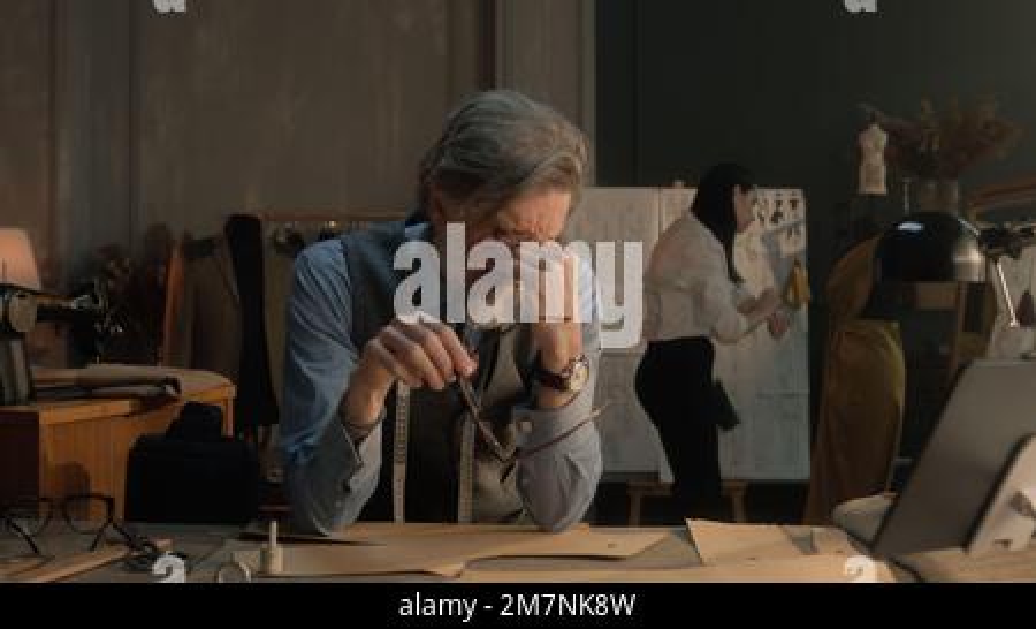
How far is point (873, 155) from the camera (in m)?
3.027
